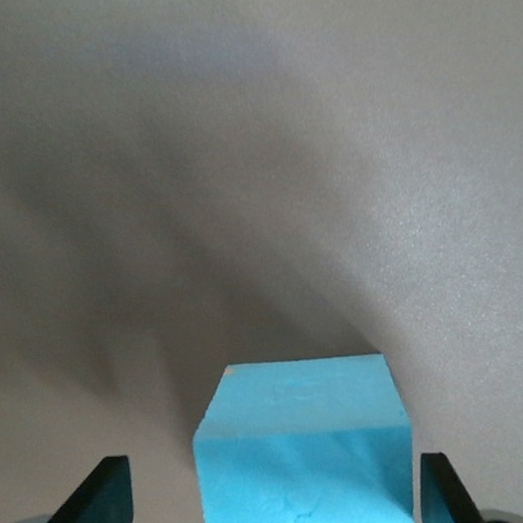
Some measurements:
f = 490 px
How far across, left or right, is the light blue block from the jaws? 0.8 cm to the right.
